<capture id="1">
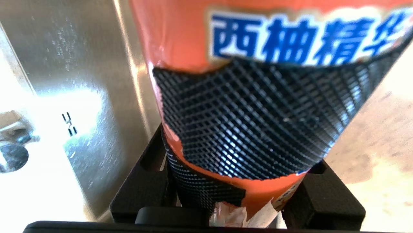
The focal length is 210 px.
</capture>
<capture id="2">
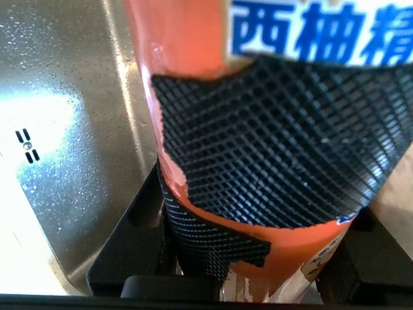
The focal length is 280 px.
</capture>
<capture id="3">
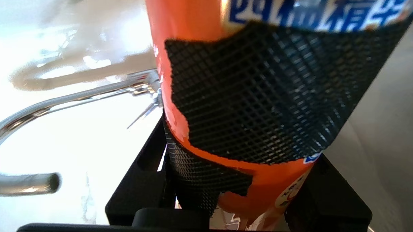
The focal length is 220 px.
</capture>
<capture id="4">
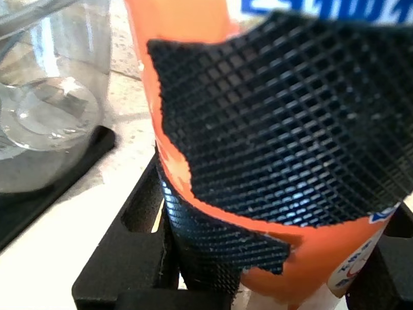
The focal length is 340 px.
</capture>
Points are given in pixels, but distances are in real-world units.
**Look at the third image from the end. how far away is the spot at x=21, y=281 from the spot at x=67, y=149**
28.1 cm

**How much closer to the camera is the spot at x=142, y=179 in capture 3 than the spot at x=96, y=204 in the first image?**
37.7 cm

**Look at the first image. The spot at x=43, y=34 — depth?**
33.8 cm

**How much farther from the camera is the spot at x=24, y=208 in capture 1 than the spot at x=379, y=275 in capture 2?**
36.4 cm

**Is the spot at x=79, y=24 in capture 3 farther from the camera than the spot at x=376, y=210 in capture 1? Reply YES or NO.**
YES

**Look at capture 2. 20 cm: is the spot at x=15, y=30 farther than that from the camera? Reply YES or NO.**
YES

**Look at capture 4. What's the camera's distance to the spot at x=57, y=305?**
13.0 cm

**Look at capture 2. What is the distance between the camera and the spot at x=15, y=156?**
36.9 cm

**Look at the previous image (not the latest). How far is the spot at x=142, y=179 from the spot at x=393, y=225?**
47.5 cm

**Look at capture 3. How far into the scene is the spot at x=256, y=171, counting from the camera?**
6.7 cm

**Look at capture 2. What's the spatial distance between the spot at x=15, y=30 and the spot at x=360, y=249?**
41.1 cm

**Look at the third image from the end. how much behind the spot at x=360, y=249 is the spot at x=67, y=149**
33.9 cm

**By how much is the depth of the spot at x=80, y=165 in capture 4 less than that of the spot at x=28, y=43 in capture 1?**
15.5 cm

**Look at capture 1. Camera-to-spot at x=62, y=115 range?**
38.2 cm

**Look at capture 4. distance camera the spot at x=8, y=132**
15.6 cm

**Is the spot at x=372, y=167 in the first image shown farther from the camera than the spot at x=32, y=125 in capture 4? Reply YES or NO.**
NO

